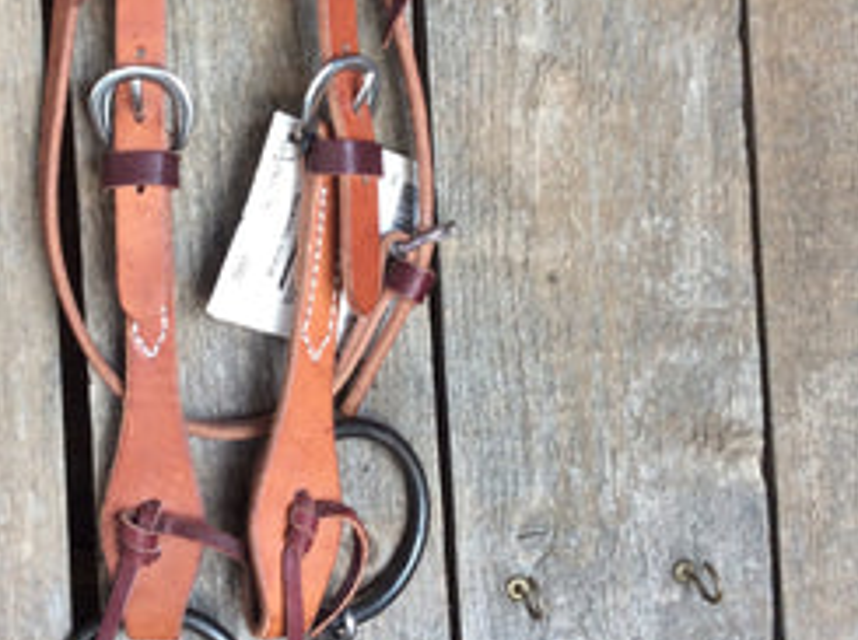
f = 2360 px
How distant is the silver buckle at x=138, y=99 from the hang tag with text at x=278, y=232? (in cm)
roughly 8 centimetres
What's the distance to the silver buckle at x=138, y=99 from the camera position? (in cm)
roughly 90 centimetres
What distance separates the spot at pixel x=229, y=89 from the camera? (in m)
roughly 0.93 metres
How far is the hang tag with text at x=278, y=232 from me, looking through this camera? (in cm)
roughly 92 centimetres
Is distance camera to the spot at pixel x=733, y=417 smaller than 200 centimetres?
yes
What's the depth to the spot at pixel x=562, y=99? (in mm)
roughly 946 millimetres
